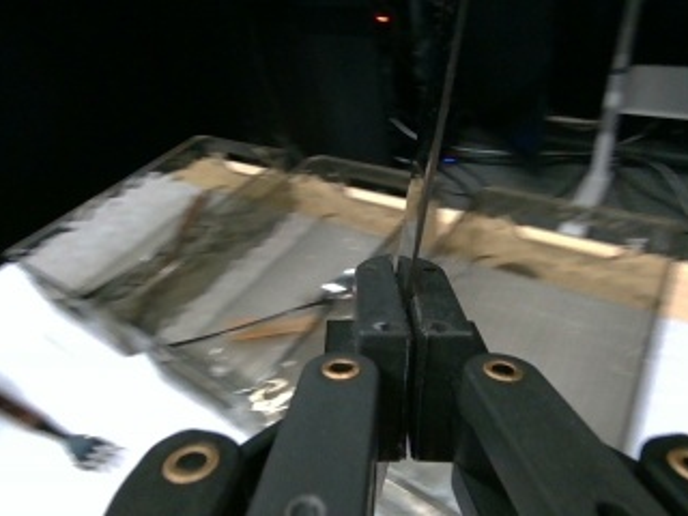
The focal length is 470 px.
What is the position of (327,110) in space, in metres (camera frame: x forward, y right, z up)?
(1.510, -0.052, 0.476)

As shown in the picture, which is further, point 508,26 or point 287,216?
point 508,26

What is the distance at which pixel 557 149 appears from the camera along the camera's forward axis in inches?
67.97

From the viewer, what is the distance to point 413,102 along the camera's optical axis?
5.361ft

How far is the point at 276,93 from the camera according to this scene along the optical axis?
1.521 metres

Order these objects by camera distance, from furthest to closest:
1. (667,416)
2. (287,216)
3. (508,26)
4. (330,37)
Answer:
1. (508,26)
2. (330,37)
3. (287,216)
4. (667,416)

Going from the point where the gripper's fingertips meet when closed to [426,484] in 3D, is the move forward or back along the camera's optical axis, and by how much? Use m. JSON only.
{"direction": "forward", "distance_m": 0.171}

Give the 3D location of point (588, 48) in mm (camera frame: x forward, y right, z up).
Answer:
(1603, 846, 728)

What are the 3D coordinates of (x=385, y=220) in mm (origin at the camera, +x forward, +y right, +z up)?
(492, 44, 40)

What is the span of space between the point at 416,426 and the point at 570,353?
31.5 cm

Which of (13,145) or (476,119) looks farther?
(476,119)

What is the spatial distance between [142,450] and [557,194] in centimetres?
152.7

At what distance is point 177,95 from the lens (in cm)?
127.4

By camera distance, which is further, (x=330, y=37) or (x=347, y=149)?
(x=347, y=149)

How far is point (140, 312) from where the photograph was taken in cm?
46.7

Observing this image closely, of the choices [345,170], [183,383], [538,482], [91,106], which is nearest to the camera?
[538,482]

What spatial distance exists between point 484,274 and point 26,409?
0.419 meters

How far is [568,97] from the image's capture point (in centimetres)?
173.9

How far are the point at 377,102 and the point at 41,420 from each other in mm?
1261

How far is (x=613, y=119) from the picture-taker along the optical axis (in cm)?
141.5

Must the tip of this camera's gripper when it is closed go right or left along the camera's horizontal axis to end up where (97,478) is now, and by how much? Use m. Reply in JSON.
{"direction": "left", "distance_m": 0.190}

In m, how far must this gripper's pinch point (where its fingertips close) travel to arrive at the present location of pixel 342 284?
0.336

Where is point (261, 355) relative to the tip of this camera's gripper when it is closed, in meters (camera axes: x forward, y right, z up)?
(0.289, -0.081, -0.077)

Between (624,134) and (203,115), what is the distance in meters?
1.421

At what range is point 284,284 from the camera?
0.464 meters

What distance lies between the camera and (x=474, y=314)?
0.393 metres

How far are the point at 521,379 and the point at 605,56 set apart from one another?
1896 mm
